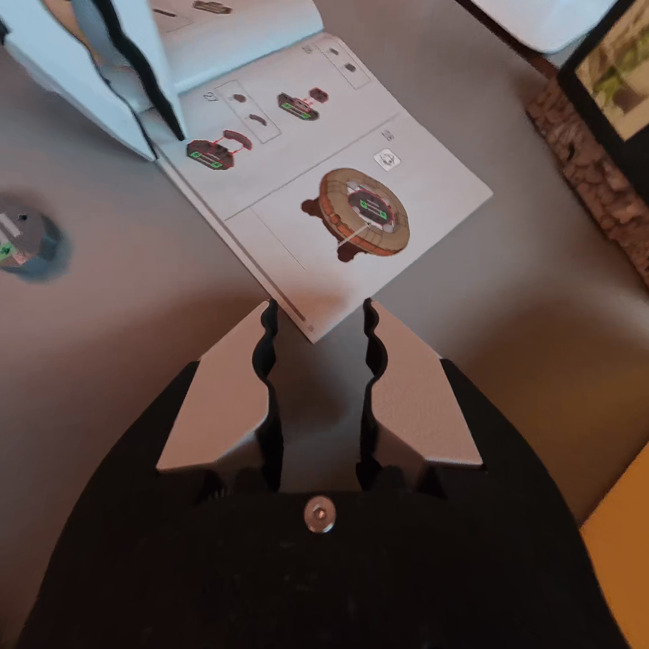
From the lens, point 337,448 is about 0.145 m away.
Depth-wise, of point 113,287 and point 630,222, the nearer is point 113,287.
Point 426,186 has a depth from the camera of 0.197 m.
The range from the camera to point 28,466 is 0.128 m.
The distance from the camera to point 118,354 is 0.145 m.
